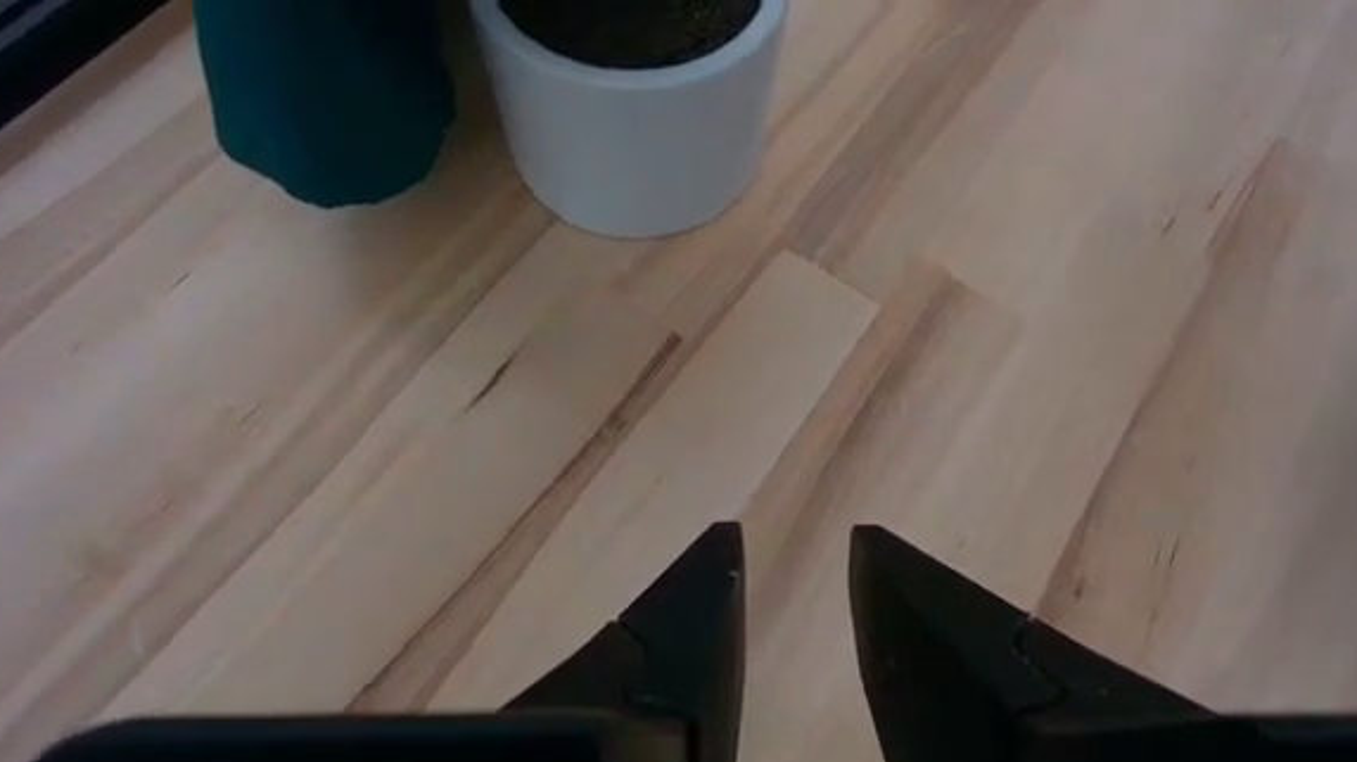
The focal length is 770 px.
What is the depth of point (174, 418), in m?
0.240
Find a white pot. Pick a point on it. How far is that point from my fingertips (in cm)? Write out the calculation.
Where the fingertips would meet: pixel (799, 570), depth ≈ 11.0 cm
White pot: pixel (636, 143), depth ≈ 22.6 cm
Forward = object depth - fingertip depth = 22.6 - 11.0 = 11.6 cm
Right of the fingertips ≈ -3.7 cm
Down from the fingertips ≈ -10.5 cm
Straight-line distance = sqrt(forward^2 + right^2 + down^2) = sqrt(11.6^2 + (-3.7)^2 + (-10.5)^2) = 16.1 cm
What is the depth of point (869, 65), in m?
0.307
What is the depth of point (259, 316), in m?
0.253
